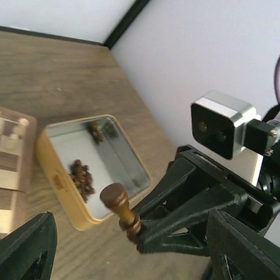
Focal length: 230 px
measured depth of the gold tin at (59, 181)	14.6in
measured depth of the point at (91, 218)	13.8in
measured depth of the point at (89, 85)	24.1in
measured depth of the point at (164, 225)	6.6in
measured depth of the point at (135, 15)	29.9in
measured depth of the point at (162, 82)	30.4in
